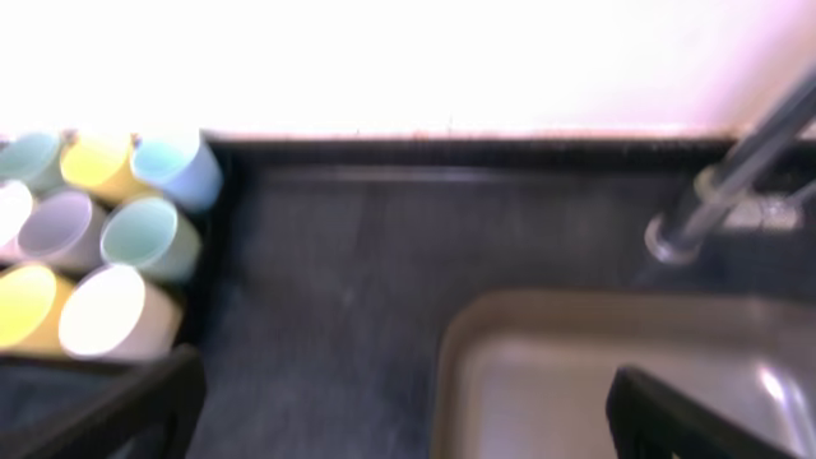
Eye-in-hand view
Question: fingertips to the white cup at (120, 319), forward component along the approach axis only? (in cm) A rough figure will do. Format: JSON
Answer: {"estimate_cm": 20}

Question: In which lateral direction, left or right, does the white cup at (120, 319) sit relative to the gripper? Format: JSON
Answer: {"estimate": "left"}

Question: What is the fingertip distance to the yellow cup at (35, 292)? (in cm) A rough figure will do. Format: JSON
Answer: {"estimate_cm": 44}

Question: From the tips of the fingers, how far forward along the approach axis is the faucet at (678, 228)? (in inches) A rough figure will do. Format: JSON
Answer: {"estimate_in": 10}

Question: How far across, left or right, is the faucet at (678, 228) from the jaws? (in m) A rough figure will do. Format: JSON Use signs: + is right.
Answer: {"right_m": 0.24}

